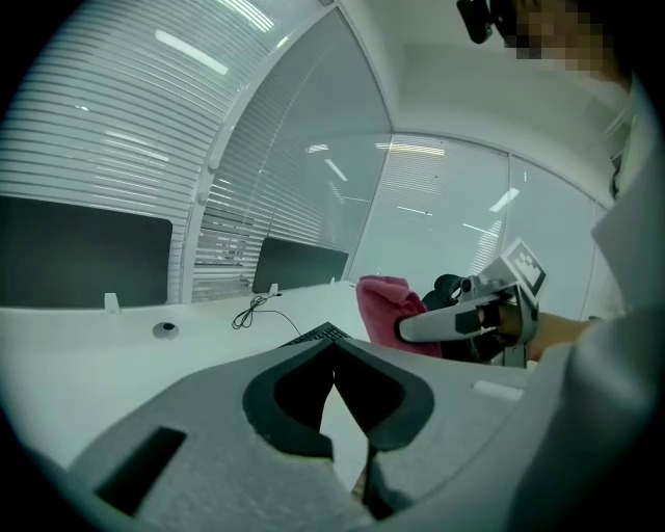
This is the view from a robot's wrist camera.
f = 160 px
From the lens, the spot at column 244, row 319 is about 44.0 cm away.
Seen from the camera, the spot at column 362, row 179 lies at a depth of 110.2 cm.
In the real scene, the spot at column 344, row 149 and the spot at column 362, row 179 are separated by 33.0 cm, point to point.
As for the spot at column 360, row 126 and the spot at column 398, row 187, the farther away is the spot at column 398, row 187.
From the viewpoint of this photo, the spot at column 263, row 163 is 48.5 cm away.
